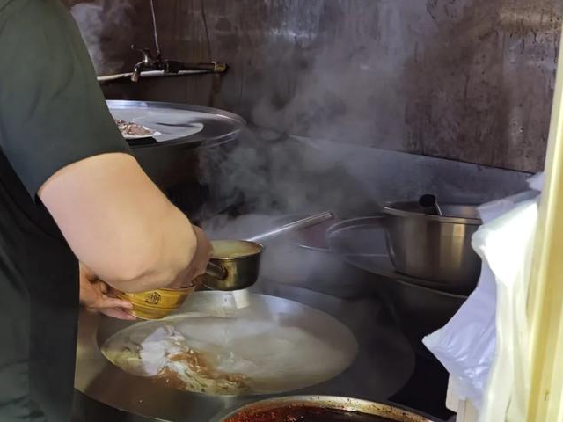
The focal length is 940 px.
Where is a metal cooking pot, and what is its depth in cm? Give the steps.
Position in the image: (433, 243)
Edge pixels: (383, 212), (479, 269)
Size in the image = √((479 − 383)² + (269 − 212)²) = 112 px
Real size ≈ 20.4 cm
Distance from the camera = focal length × real size ÷ size in the image = 940 × 20.4 ÷ 112 = 171.2 cm
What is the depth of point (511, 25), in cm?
201.5
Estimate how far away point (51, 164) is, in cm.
130.1
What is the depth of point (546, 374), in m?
0.88
